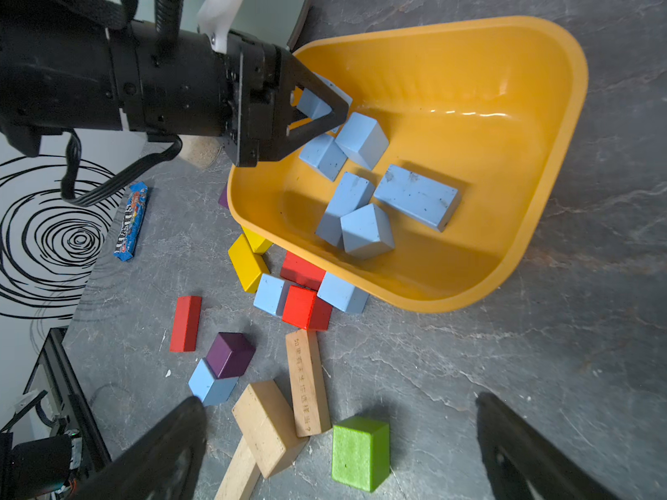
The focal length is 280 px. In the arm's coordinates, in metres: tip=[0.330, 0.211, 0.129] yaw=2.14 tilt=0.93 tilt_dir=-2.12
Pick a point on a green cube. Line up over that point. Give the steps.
Green cube: at (360, 450)
Spot straight below the gripper: (429, 382)
Offset right in the image: about -0.040 m
Offset up in the image: about -0.038 m
Image right, in the arm's axes = (cos(yaw), sin(yaw)) = (cos(2.14), sin(2.14)) = (-0.539, 0.842)
Image up, in the arm's axes = (-sin(yaw), cos(yaw)) = (-0.842, -0.539)
Move = offset right * image right + offset up * image up = -0.040 * (-0.539, 0.842) + (-0.038) * (-0.842, -0.539) = (0.054, -0.013) m
Target = tip + move = (0.330, 0.211) + (0.054, -0.013) = (0.384, 0.198) m
Distance to move = sqrt(0.054^2 + (-0.013)^2) = 0.056 m
Lined up before moving (within 0.02 m)? 0.056 >= 0.02, so no
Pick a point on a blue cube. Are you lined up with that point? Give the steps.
Blue cube: at (363, 143)
Spot straight below the gripper: (429, 382)
Offset right in the image: about -0.028 m
Offset up in the image: about 0.168 m
Image right, in the arm's axes = (cos(yaw), sin(yaw)) = (cos(2.14), sin(2.14)) = (-0.539, 0.842)
Image up, in the arm's axes = (-sin(yaw), cos(yaw)) = (-0.842, -0.539)
Move = offset right * image right + offset up * image up = -0.028 * (-0.539, 0.842) + 0.168 * (-0.842, -0.539) = (-0.126, -0.114) m
Target = tip + move = (0.330, 0.211) + (-0.126, -0.114) = (0.204, 0.097) m
Distance to move = sqrt((-0.126)^2 + (-0.114)^2) = 0.170 m
Lined up (within 0.02 m)? 0.170 >= 0.02, so no
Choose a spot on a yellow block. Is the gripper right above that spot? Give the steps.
Yellow block: at (249, 264)
Spot straight below the gripper: (429, 382)
Offset right in the image: about -0.175 m
Offset up in the image: about 0.099 m
Image right, in the arm's axes = (cos(yaw), sin(yaw)) = (cos(2.14), sin(2.14)) = (-0.539, 0.842)
Image up, in the arm's axes = (-sin(yaw), cos(yaw)) = (-0.842, -0.539)
Move = offset right * image right + offset up * image up = -0.175 * (-0.539, 0.842) + 0.099 * (-0.842, -0.539) = (0.011, -0.201) m
Target = tip + move = (0.330, 0.211) + (0.011, -0.201) = (0.341, 0.010) m
Distance to move = sqrt(0.011^2 + (-0.201)^2) = 0.201 m
Lined up (within 0.02 m)? 0.201 >= 0.02, so no
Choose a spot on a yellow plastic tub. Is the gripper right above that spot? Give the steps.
Yellow plastic tub: at (471, 91)
Spot straight below the gripper: (429, 382)
Offset right in the image: about 0.055 m
Offset up in the image: about 0.187 m
Image right, in the arm's axes = (cos(yaw), sin(yaw)) = (cos(2.14), sin(2.14)) = (-0.539, 0.842)
Image up, in the arm's axes = (-sin(yaw), cos(yaw)) = (-0.842, -0.539)
Move = offset right * image right + offset up * image up = 0.055 * (-0.539, 0.842) + 0.187 * (-0.842, -0.539) = (-0.187, -0.054) m
Target = tip + move = (0.330, 0.211) + (-0.187, -0.054) = (0.143, 0.157) m
Distance to move = sqrt((-0.187)^2 + (-0.054)^2) = 0.195 m
Lined up (within 0.02 m)? 0.195 >= 0.02, so no
